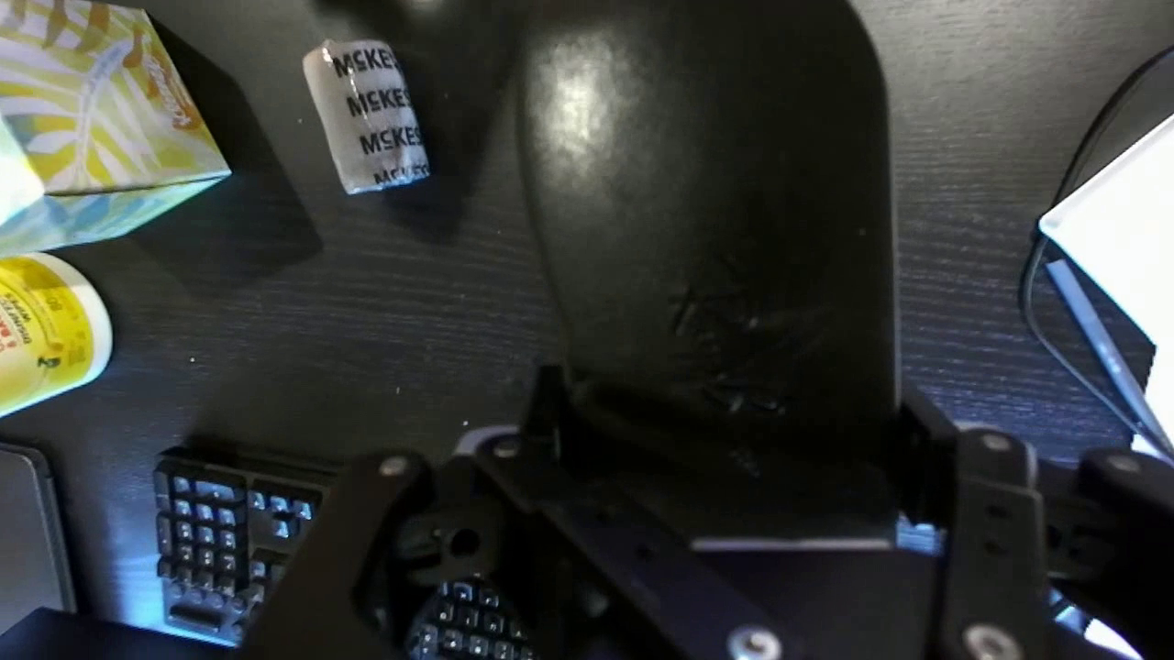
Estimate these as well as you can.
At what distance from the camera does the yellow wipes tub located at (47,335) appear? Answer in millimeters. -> 456 millimeters
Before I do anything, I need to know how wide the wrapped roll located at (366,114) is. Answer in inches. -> 2 inches
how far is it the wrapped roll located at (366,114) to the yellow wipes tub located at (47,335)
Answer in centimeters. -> 29 centimeters
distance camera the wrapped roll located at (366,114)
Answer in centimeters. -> 36 centimeters
